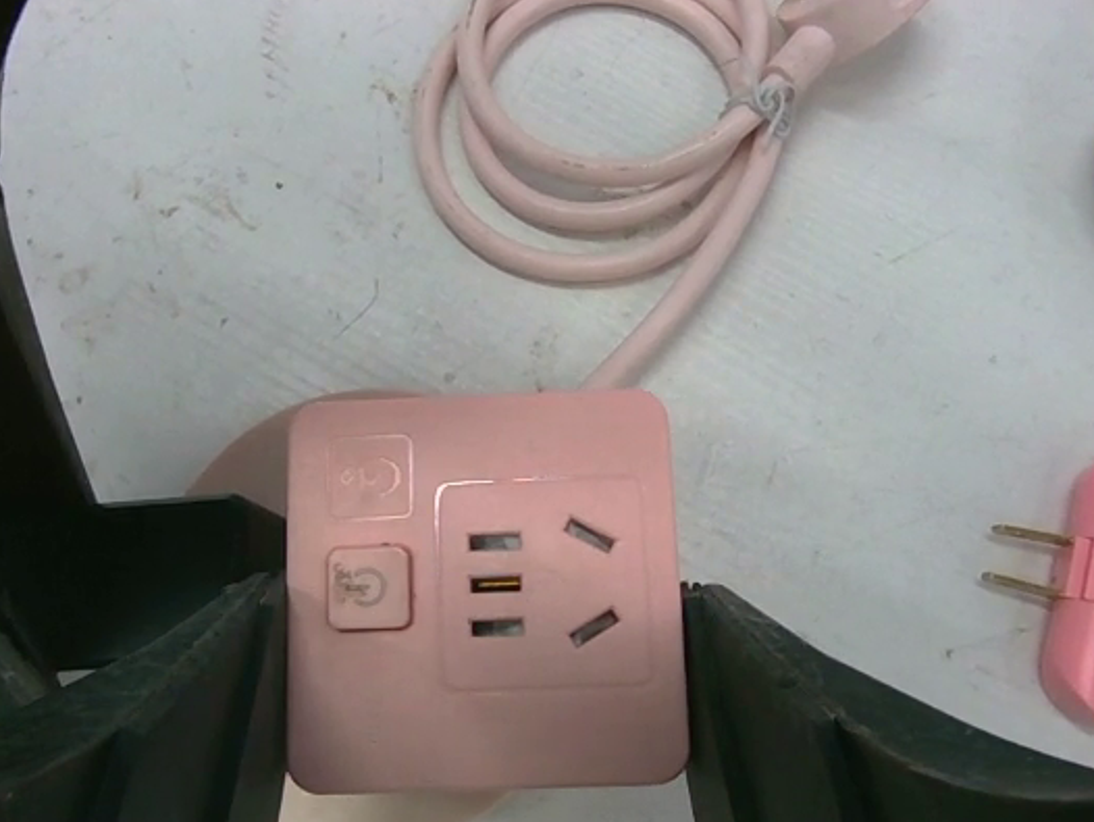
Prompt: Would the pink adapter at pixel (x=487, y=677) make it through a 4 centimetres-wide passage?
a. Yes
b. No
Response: b.

